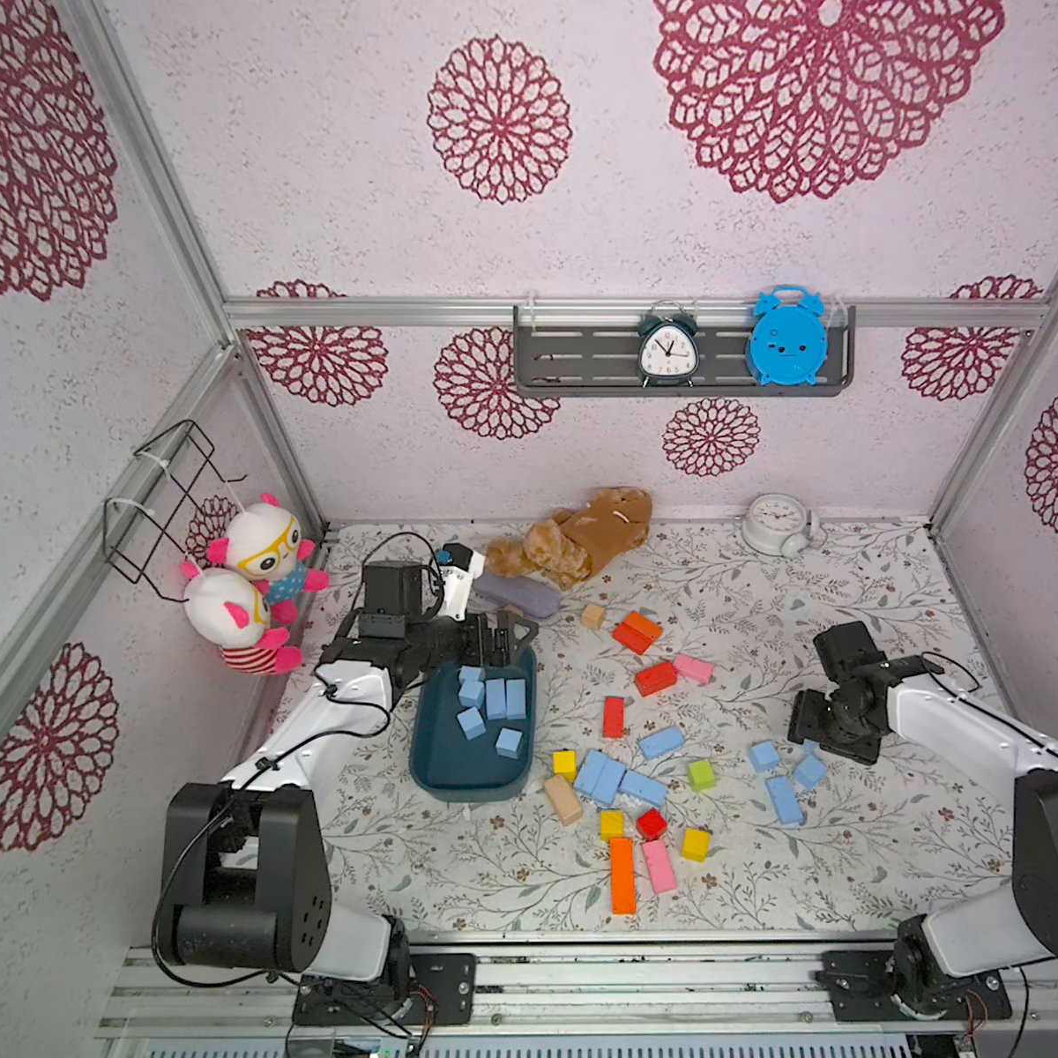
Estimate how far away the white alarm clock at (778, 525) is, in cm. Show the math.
Actual size: about 14.0 cm
Edges: (752, 499), (804, 551)
Size in the image = sqrt((804 - 752)^2 + (551 - 499)^2) = 74 px
Focal length: about 660 px
Depth = focal length * actual size / size in the image = 660 * 14.0 / 74 = 124.9 cm
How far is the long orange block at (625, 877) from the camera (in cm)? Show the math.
Actual size: about 9.3 cm
Edges: (625, 838), (625, 916)
Size in the image = 916 - 838 = 78 px
Depth = focal length * actual size / size in the image = 660 * 9.3 / 78 = 78.7 cm
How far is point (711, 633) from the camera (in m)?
1.085
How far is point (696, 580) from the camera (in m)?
1.159
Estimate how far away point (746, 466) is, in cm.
120.1
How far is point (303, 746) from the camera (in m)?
0.503
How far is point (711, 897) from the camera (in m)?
0.823
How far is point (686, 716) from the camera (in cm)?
98.4
